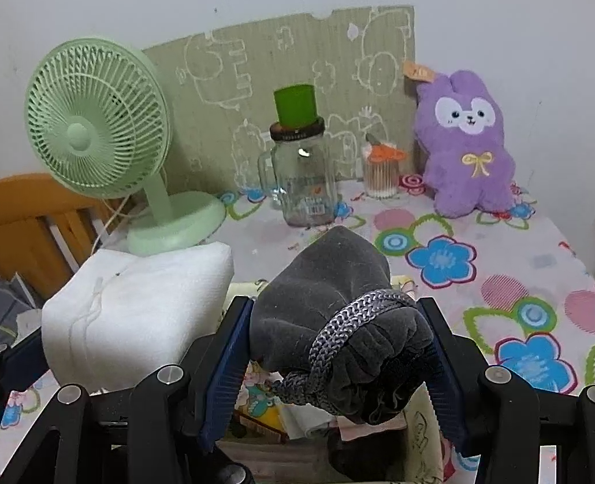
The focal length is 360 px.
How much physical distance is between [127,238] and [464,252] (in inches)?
19.59

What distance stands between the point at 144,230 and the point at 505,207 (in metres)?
0.537

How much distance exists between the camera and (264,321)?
0.106m

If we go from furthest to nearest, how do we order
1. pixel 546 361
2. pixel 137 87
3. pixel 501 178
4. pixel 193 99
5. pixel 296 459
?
pixel 193 99 → pixel 501 178 → pixel 137 87 → pixel 546 361 → pixel 296 459

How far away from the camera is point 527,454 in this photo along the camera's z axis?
1.87 inches

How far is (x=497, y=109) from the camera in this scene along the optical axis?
16.77 inches

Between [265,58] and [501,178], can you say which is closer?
[501,178]

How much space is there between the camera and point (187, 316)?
0.406 feet

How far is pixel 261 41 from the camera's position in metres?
0.479

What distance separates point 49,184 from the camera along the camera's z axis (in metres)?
0.625

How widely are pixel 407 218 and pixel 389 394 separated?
15.94 inches

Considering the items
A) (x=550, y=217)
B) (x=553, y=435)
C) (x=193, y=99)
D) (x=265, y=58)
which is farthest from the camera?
(x=550, y=217)

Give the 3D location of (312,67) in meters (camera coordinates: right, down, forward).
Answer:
(0.019, -0.264, 0.497)

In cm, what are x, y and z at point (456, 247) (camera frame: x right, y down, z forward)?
(18.9, 0.8, 39.7)

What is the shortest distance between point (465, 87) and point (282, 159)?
0.288 m

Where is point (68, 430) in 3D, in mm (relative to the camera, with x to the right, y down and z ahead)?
(-51, 41, 57)

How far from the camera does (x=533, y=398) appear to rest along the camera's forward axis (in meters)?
0.061

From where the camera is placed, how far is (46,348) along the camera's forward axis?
0.406 feet

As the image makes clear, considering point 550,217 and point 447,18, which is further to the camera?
point 550,217

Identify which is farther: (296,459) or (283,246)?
(283,246)

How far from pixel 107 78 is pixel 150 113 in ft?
0.218

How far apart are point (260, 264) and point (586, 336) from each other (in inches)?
14.82

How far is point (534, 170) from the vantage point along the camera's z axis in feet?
1.773
